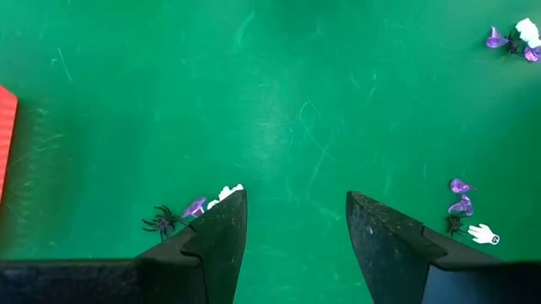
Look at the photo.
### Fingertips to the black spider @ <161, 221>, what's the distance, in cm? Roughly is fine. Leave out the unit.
16

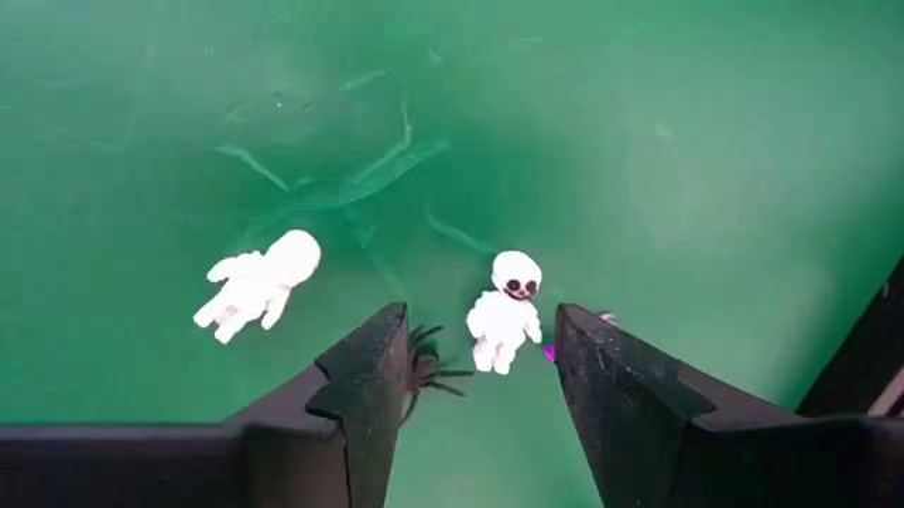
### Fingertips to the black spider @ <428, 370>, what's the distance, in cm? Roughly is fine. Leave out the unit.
4

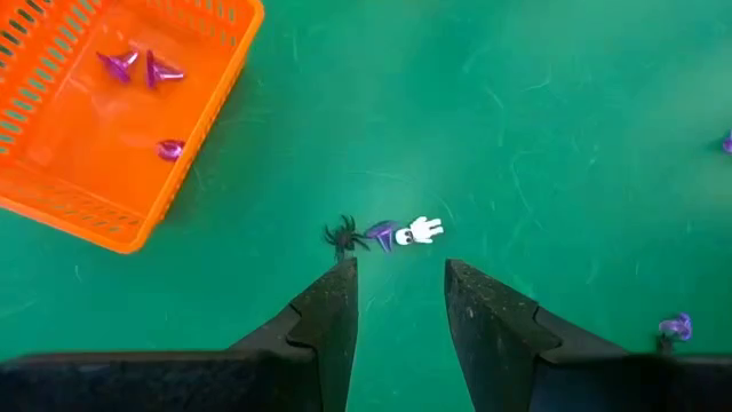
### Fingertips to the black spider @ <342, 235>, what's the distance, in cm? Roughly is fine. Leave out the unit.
16

